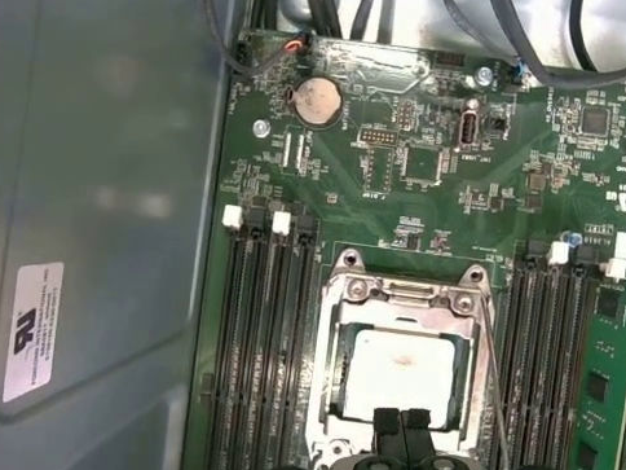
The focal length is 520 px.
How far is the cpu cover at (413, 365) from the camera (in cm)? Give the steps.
True size ≈ 7.5 cm
Endpoints: (316, 354), (487, 375)
Apparent size = √((487 - 316)² + (375 - 354)²) = 172 px
Distance from the camera = focal length × true size / apparent size = 520 × 7.5 / 172 = 22.7 cm
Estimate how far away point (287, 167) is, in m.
0.226
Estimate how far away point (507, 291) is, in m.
0.226
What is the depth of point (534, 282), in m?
0.224
